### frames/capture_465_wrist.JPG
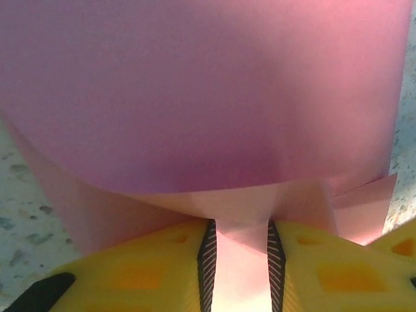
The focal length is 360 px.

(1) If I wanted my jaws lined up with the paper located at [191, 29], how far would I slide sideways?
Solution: 1.0 cm to the left
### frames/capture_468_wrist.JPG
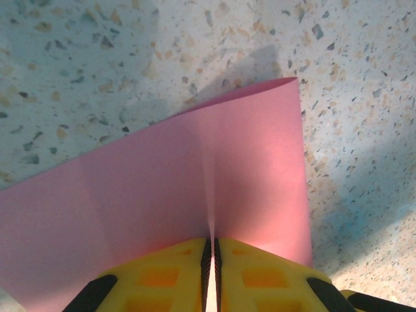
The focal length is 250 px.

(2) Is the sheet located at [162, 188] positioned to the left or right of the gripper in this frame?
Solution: left
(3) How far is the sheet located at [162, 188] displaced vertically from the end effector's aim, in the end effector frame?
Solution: 3.0 cm up
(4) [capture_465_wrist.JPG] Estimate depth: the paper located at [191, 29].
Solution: 6.9 cm
